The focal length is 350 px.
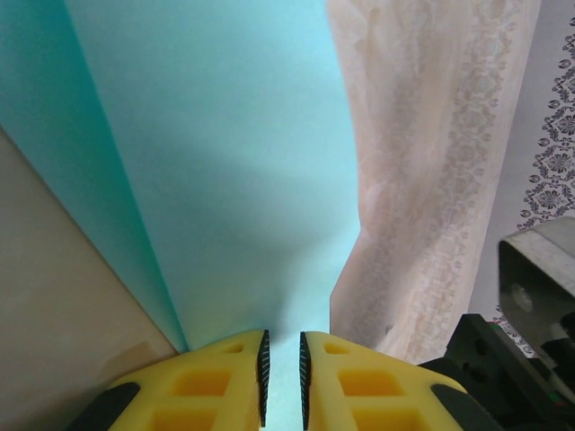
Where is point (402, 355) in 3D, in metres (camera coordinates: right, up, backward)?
(0.089, -0.101, -0.260)

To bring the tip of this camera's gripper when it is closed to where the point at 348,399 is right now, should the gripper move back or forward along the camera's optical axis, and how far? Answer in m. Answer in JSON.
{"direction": "back", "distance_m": 0.034}

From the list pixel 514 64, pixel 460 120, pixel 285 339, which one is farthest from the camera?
pixel 514 64

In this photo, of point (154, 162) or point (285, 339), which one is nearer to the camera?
point (154, 162)

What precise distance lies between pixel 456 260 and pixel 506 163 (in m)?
0.326

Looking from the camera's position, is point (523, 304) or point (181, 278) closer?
point (181, 278)

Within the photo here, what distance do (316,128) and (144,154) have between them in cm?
5.5

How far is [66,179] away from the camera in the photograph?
52 mm

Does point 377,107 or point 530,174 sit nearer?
point 377,107

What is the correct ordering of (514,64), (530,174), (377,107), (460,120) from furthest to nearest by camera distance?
(530,174) → (514,64) → (460,120) → (377,107)

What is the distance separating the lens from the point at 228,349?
8.0 cm

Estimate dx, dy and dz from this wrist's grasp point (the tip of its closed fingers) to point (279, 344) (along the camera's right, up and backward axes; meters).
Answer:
(-0.001, -0.005, -0.017)

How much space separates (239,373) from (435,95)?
0.179m

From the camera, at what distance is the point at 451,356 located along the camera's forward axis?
0.545 feet

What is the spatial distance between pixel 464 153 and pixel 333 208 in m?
0.210

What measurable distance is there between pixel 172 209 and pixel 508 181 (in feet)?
2.195

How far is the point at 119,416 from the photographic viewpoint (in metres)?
0.055

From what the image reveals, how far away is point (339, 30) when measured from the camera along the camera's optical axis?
101 millimetres

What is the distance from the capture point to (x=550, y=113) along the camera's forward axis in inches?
21.71

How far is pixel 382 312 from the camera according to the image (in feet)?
0.644

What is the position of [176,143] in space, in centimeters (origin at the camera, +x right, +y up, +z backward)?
(-1.9, 1.4, -6.5)

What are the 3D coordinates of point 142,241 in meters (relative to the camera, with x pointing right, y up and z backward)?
(-0.025, -0.004, -0.064)

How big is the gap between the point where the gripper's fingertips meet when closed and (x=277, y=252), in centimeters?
2.5

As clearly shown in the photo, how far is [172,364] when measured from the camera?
0.071 m

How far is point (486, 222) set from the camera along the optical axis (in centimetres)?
52.8

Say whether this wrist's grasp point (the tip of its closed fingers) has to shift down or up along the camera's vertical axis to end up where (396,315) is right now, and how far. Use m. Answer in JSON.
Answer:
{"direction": "down", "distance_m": 0.027}

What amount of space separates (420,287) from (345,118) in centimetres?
18.8
